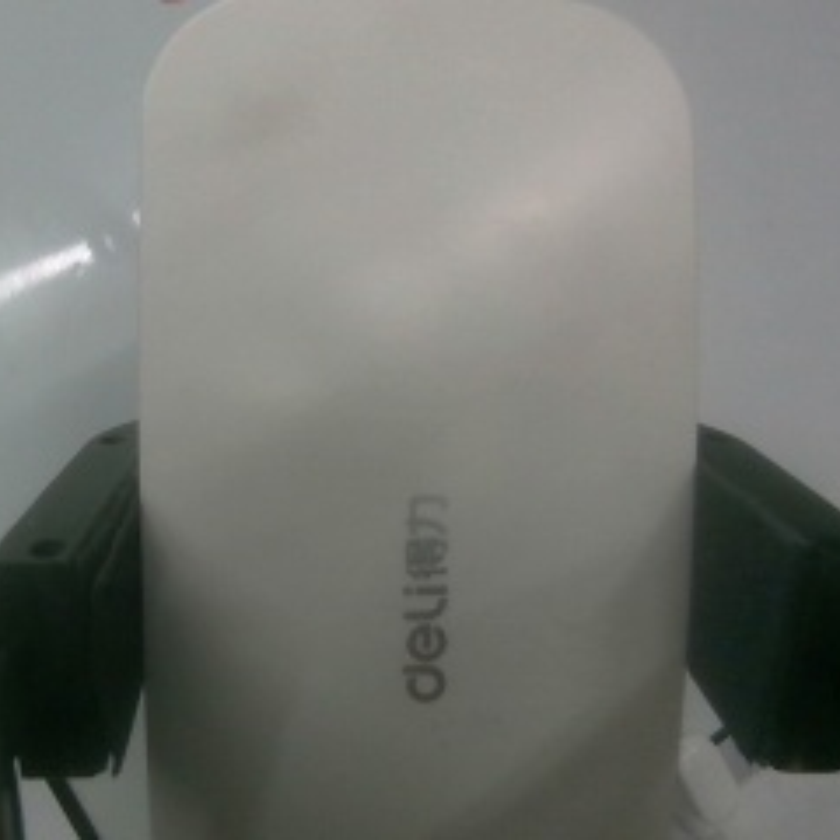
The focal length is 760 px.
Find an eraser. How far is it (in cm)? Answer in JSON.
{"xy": [411, 435], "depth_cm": 8.2}
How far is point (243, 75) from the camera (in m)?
0.083
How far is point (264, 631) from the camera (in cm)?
8.4
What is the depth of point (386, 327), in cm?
8.2
